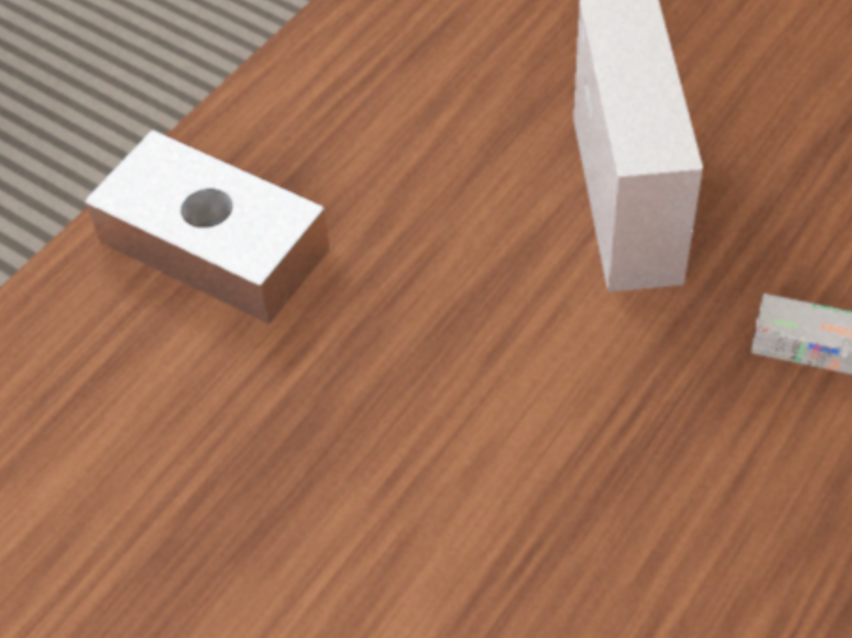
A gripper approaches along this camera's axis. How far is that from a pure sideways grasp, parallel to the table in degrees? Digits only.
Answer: 55
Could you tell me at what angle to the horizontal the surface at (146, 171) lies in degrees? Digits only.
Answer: 0
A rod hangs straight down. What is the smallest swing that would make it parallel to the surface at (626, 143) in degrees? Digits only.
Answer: 90
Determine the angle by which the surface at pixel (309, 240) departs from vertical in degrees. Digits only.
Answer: 1
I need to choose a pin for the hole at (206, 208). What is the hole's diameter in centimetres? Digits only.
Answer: 2
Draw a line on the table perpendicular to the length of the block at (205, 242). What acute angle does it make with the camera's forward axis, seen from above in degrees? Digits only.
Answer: 31
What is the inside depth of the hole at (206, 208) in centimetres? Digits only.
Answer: 2
